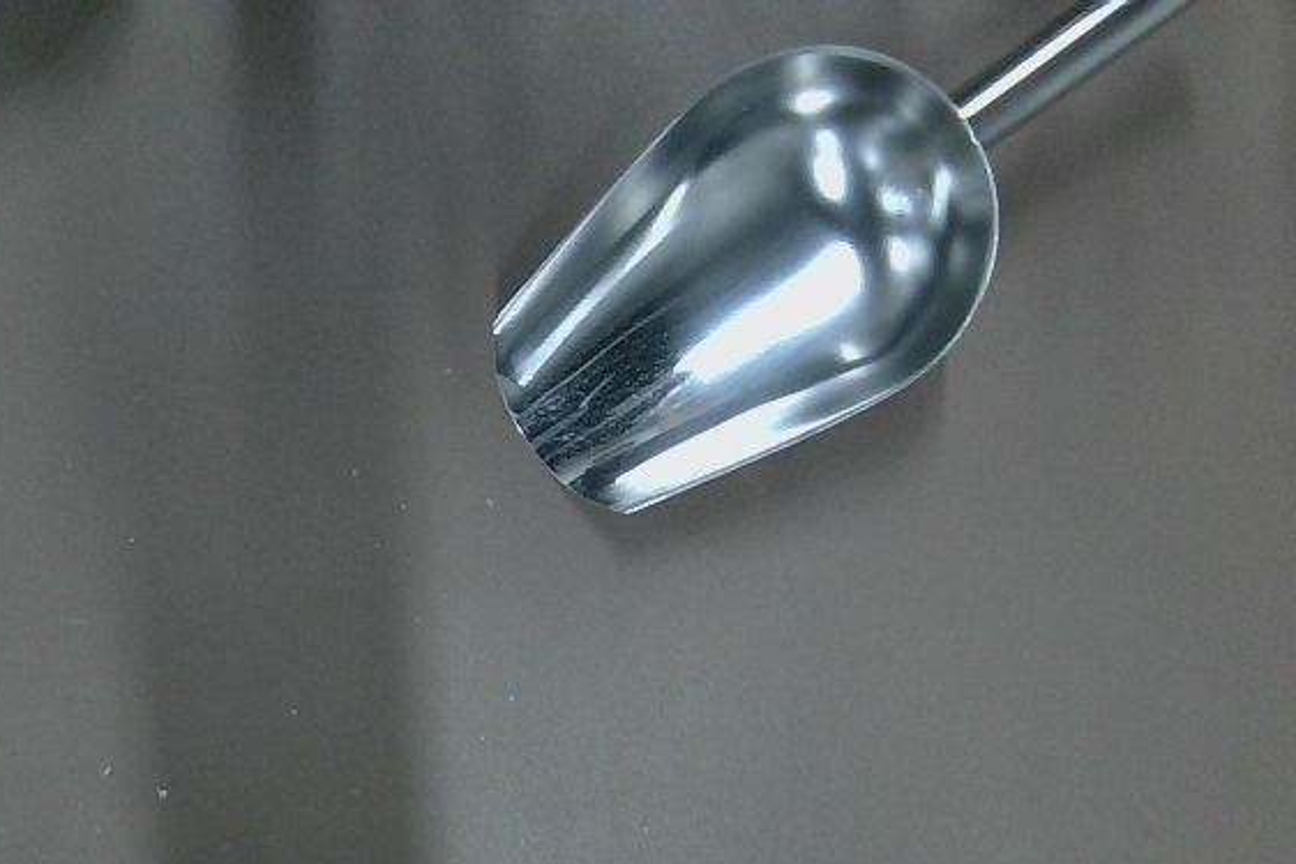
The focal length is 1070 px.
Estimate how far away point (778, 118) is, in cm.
30.3
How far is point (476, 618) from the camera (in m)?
0.345
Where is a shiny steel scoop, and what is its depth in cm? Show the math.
Pixel: (755, 279)
Opposite edges: (732, 75), (955, 339)
Span in the image = √((955 − 732)² + (339 − 75)²) = 346 px
True span ≈ 9.8 cm
Depth = focal length × true span / span in the image = 1070 × 9.8 / 346 = 30.3 cm
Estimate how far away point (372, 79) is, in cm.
33.1
